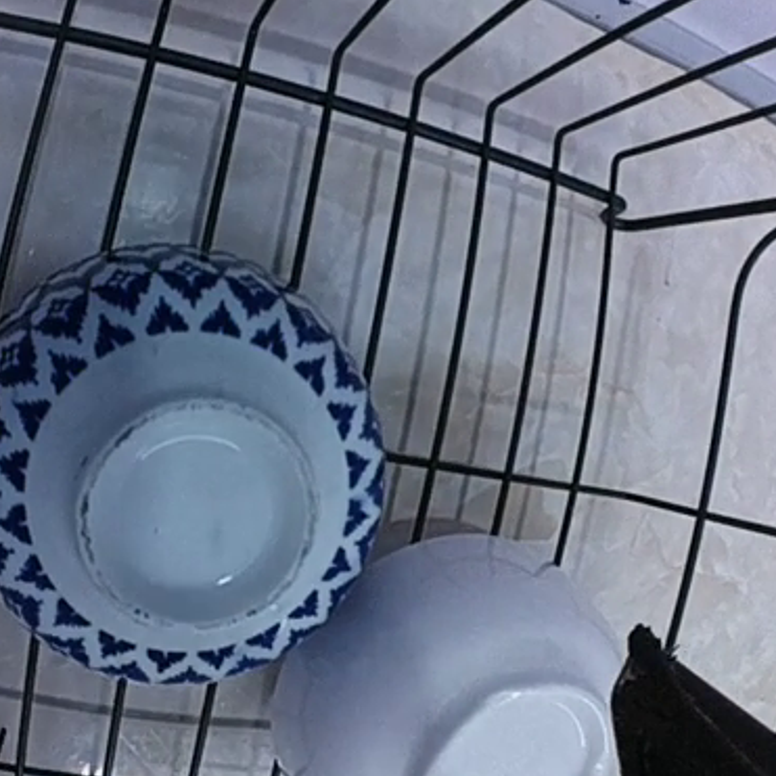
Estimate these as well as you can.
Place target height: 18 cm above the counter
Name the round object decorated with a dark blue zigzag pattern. It is a bowl turned upside down.
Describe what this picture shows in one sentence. Two upside-down bowls, one with a blue and white pattern and one plain white, sit in a black wire rack over a pale, marbled surface.
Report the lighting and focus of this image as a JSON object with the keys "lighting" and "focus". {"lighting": "cool, bluish indoor light", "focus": "slightly soft"}
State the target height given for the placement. 18 cm
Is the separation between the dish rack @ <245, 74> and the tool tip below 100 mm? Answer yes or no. No
